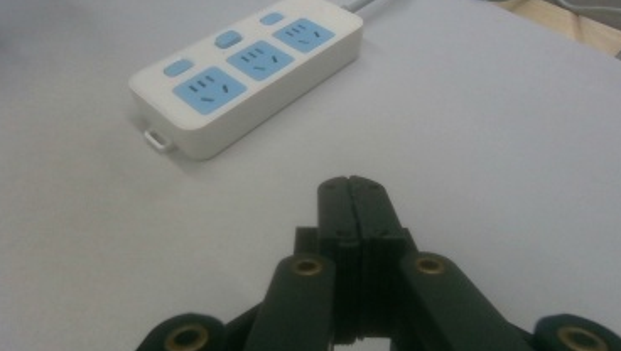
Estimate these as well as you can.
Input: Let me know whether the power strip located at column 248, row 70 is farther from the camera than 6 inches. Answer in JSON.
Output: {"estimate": true}
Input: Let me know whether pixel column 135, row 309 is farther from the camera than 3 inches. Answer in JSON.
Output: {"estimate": true}
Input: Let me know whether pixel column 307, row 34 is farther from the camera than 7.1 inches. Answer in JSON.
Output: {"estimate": true}
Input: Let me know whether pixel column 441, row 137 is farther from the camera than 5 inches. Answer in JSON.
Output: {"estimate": true}
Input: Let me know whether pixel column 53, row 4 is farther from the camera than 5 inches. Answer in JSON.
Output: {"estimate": true}
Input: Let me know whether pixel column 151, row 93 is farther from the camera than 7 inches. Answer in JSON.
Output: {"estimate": true}
